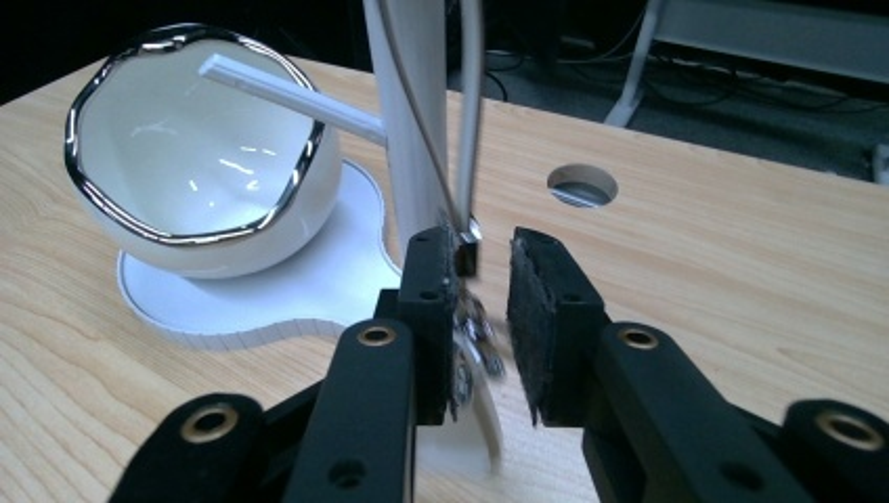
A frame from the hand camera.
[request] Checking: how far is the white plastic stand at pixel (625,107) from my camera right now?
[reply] Roughly 150.7 cm.
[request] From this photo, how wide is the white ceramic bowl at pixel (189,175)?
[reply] My estimate is 13.2 cm.
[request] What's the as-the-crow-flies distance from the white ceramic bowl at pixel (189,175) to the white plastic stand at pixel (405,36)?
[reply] Somewhere around 21.8 cm.
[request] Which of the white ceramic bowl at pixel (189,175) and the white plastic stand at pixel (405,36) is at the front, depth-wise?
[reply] Closer: the white plastic stand
